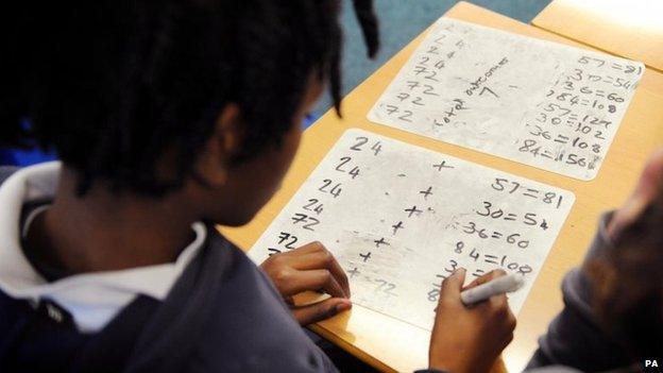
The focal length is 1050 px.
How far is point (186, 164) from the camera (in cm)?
77.2
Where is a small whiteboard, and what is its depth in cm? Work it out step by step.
Location: (418, 222)
Opposite edges: (277, 216), (558, 232)
Apparent size = sqrt((558 - 277)^2 + (232 - 216)^2) = 281 px
True size: about 29.0 cm
Depth = focal length * true size / apparent size = 1050 * 29.0 / 281 = 108.4 cm
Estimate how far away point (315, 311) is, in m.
1.004
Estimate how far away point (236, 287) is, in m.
0.896
